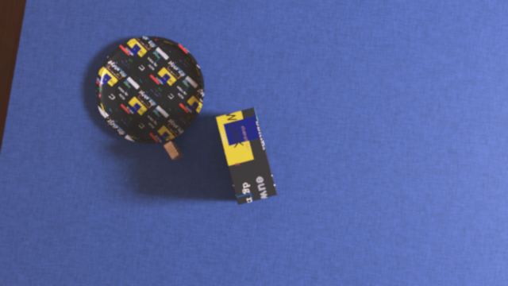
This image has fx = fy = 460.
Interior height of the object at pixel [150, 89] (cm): 1
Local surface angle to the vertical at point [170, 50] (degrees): 70
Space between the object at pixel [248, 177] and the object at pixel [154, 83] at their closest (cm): 4
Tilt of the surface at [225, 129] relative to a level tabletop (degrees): 0
